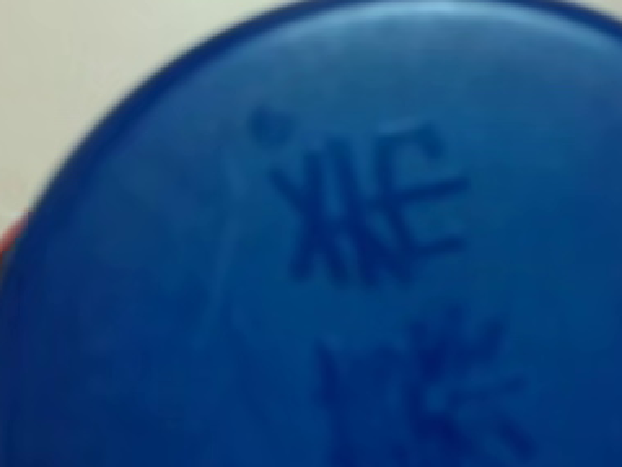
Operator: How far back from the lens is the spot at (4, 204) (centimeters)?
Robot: 43
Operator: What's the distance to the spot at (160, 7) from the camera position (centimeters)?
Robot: 47
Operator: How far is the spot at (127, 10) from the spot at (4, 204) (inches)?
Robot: 4
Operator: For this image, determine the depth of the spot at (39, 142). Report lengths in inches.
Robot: 17
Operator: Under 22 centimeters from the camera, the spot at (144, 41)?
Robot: no
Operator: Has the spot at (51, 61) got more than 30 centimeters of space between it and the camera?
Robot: yes
